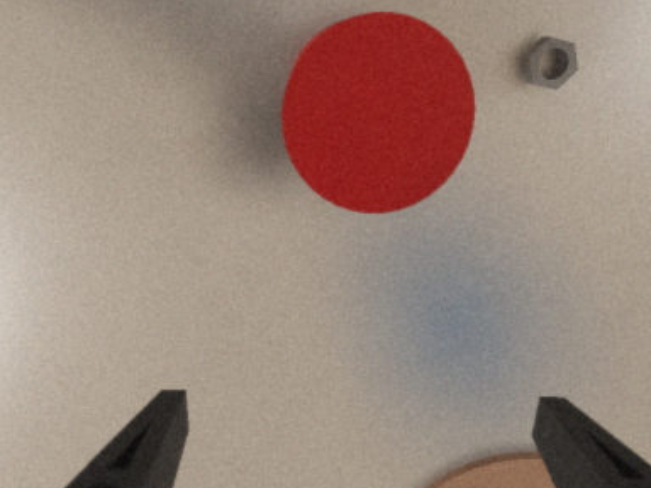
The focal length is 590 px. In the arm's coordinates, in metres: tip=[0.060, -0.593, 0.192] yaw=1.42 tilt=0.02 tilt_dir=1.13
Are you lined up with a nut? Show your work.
Nut: at (563, 66)
Going straight down, the gripper lands at: (337, 248)
Gap right in the picture ~ 0.064 m
Gap up in the picture ~ 0.057 m
Picture right, in the arm's axes = (cos(yaw), sin(yaw)) = (cos(1.42), sin(1.42)) = (0.150, 0.989)
Picture up, in the arm's axes = (-sin(yaw), cos(yaw)) = (-0.989, 0.150)
Move = gap right * picture right + gap up * picture up = 0.064 * (0.150, 0.989) + 0.057 * (-0.989, 0.150) = (-0.047, 0.072) m
Goal = tip + move = (0.060, -0.593) + (-0.047, 0.072) = (0.013, -0.521) m
Distance to move = sqrt((-0.047)**2 + 0.072**2) = 0.086 m
Lined up (within 0.02 m)? 0.086 >= 0.02, so no
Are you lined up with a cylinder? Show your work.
Cylinder: at (377, 112)
Going straight down, the gripper lands at: (337, 248)
Gap right in the picture ~ 0.003 m
Gap up in the picture ~ 0.051 m
Picture right, in the arm's axes = (cos(yaw), sin(yaw)) = (cos(1.42), sin(1.42)) = (0.150, 0.989)
Picture up, in the arm's axes = (-sin(yaw), cos(yaw)) = (-0.989, 0.150)
Move = gap right * picture right + gap up * picture up = 0.003 * (0.150, 0.989) + 0.051 * (-0.989, 0.150) = (-0.050, 0.011) m
Goal = tip + move = (0.060, -0.593) + (-0.050, 0.011) = (0.010, -0.582) m
Distance to move = sqrt((-0.050)**2 + 0.011**2) = 0.051 m
Lined up (within 0.02 m)? 0.051 >= 0.02, so no
